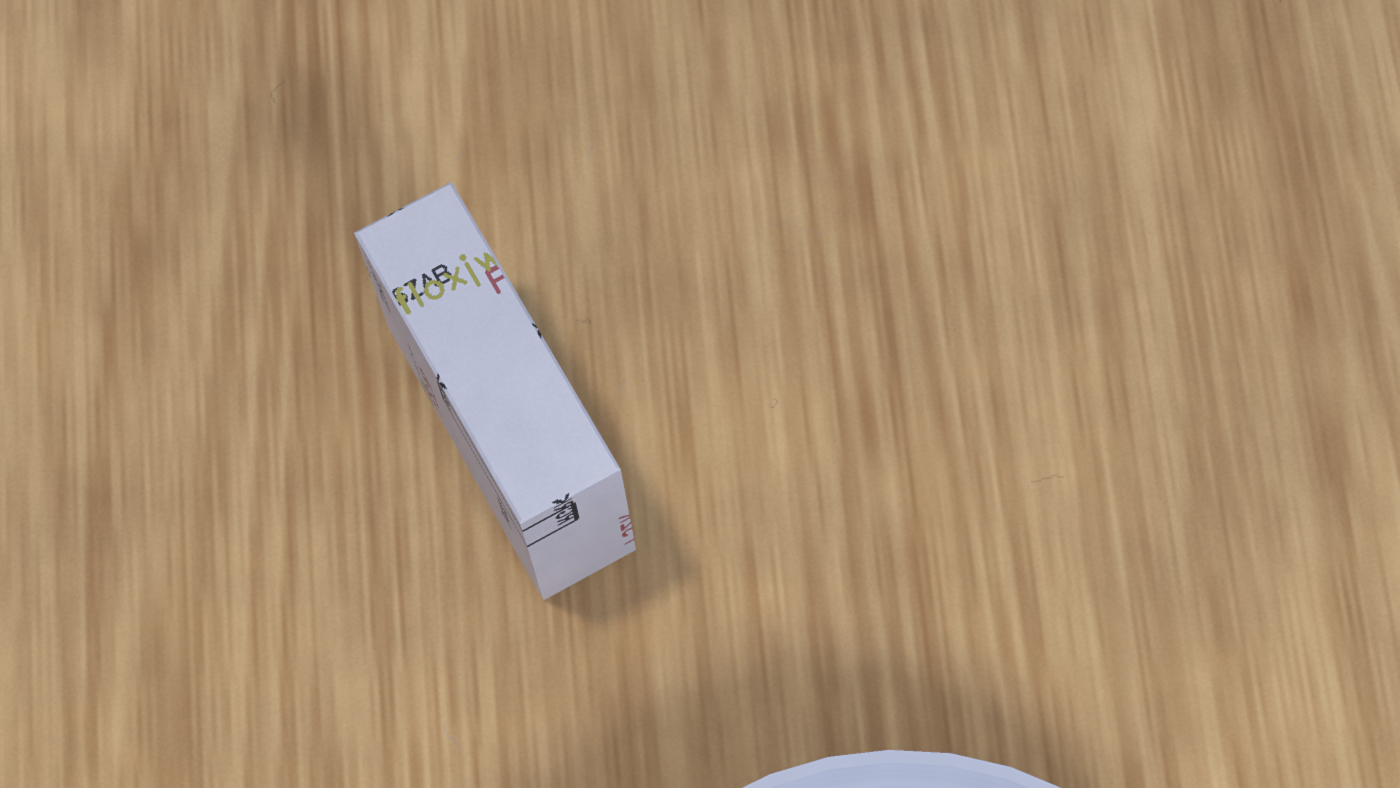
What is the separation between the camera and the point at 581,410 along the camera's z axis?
72.6 cm

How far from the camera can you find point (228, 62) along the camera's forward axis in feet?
2.75

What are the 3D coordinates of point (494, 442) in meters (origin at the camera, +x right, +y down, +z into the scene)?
(-0.050, 0.012, 0.724)

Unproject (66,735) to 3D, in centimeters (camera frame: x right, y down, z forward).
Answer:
(-16.3, 8.8, 77.2)

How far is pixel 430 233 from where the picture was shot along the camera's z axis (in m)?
0.74

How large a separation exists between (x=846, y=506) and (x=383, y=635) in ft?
0.41

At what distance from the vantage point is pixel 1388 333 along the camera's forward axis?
796mm

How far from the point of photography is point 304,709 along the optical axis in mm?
772

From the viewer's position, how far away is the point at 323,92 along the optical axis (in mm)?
833

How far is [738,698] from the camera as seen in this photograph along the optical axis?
0.77 meters

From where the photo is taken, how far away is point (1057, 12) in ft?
2.73

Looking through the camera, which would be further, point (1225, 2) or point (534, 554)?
point (1225, 2)

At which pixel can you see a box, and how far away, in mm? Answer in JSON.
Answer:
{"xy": [498, 390], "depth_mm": 729}

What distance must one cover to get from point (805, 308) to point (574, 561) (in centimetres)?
9.8

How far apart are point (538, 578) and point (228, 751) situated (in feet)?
0.30

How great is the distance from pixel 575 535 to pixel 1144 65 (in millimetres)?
214

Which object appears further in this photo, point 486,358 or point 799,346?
point 799,346

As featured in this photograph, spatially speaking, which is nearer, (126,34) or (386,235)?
(386,235)
